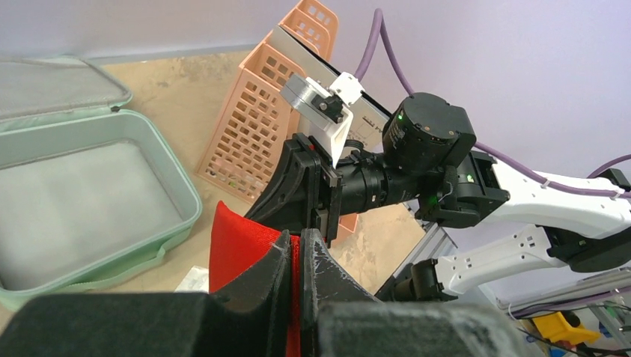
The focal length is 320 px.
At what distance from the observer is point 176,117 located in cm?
66.7

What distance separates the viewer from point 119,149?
0.563 meters

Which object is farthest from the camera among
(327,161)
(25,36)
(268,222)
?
(25,36)

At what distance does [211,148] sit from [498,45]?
0.608 meters

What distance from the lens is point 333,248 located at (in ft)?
2.271

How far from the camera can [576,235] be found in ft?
1.389

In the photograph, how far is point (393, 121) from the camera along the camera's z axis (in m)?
0.284

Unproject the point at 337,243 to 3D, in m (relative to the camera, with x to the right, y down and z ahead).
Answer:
(0.048, 0.143, 0.705)

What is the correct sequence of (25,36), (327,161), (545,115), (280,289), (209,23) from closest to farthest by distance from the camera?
(280,289) < (327,161) < (25,36) < (545,115) < (209,23)

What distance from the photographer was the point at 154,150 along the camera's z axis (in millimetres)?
552

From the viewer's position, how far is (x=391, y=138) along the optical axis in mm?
287

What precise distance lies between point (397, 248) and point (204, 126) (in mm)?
534

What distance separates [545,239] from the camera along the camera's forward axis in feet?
1.517

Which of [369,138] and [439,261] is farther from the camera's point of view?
[439,261]

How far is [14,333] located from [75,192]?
0.576 m

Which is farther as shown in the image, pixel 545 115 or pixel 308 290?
pixel 545 115

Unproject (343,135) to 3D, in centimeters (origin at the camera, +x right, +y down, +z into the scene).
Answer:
(2.4, -3.6, 26.7)

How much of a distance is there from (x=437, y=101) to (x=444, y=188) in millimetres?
83

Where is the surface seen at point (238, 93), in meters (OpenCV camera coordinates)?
(-0.110, -0.121, 0.461)

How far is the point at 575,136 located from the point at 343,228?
49.5 cm

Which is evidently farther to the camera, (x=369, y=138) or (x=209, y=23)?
(x=209, y=23)

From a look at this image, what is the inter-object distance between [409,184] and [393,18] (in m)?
0.609

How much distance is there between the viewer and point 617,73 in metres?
0.553
